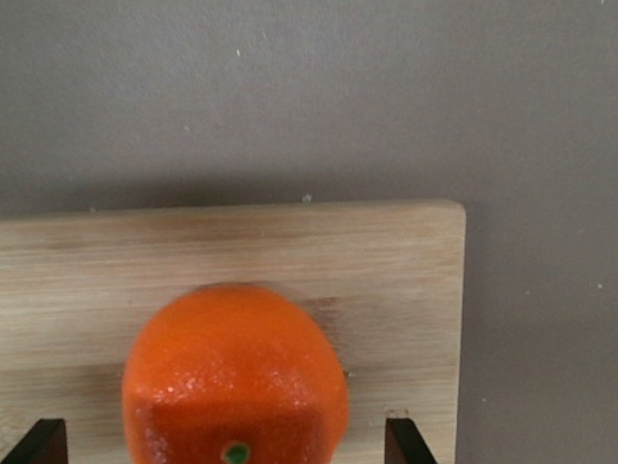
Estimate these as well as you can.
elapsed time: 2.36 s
Range to the orange at 232,403?
Answer: 152 mm
Is the spot at pixel 157,399 or the spot at pixel 46,385 the nearer one?
Answer: The spot at pixel 157,399
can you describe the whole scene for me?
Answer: a bright orange citrus fruit with a small green stem spot rests on a pale wooden board with a rounded corner. the board lies on a plain grey surface dotted with a few tiny light specks. two dark gripper tips poke in at the bottom, one on either side of the fruit.
What is the distance between the camera and the spot at pixel 335,334?
Answer: 212 mm
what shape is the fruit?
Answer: round, slightly squat
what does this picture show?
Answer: an orange citrus fruit sits on a light wooden board on a grey surface, with dark gripper tips at the bottom edge.
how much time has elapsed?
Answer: 2.36 s have elapsed.
